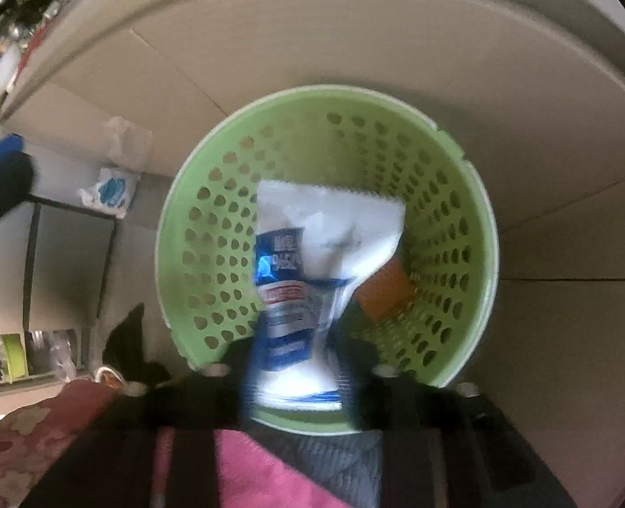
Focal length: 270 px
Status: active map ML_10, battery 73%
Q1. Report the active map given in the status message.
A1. ML_10

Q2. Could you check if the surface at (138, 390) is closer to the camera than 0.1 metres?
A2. yes

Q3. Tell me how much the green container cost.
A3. I can't tell its price from a photo.

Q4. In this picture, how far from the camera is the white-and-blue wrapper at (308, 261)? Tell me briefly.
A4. The white-and-blue wrapper at (308, 261) sits about 0.102 metres away.

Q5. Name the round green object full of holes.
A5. A plastic basket

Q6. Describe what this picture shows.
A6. A robot's gripper or hand-held gripper is over a round green basket with holes in its sides, which holds a white and blue packet and an orange-brown item.

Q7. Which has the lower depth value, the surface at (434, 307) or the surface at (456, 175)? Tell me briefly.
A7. the surface at (456, 175)

